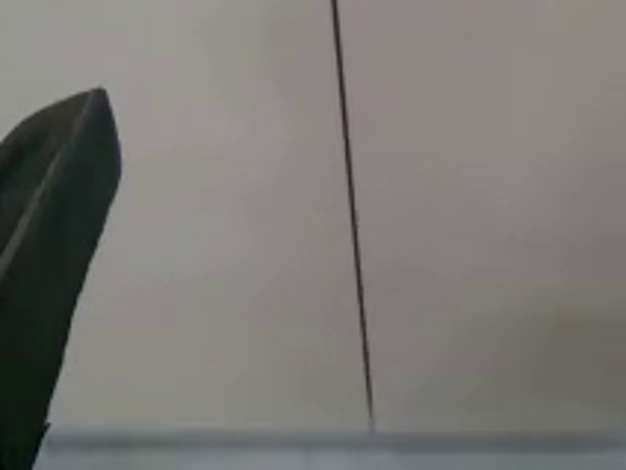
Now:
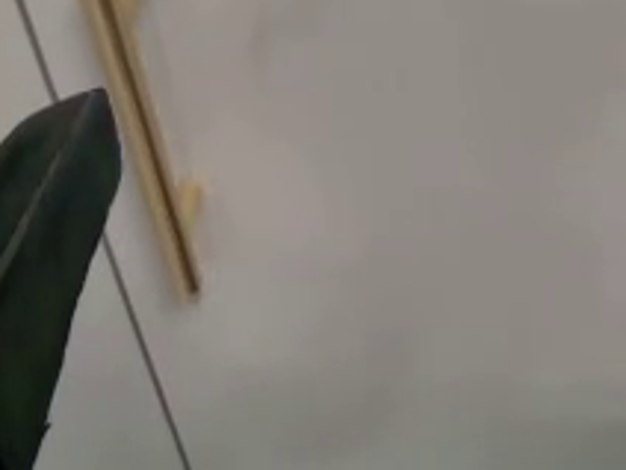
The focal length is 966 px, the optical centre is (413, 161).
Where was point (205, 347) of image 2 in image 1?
out of view
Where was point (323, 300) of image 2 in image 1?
out of view
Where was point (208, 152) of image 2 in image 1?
out of view
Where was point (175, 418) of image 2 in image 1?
[349, 95]
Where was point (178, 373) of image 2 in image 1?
[364, 29]
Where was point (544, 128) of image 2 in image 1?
out of view
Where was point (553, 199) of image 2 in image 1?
out of view
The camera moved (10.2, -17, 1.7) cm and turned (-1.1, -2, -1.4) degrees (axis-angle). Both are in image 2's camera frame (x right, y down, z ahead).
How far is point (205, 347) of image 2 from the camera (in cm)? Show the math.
Match in image 1: out of view, so can't triangulate
Depth by eye ≈ 42.5 cm
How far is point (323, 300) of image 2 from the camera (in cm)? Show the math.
Match in image 1: out of view, so can't triangulate
Depth by eye ≈ 39.6 cm
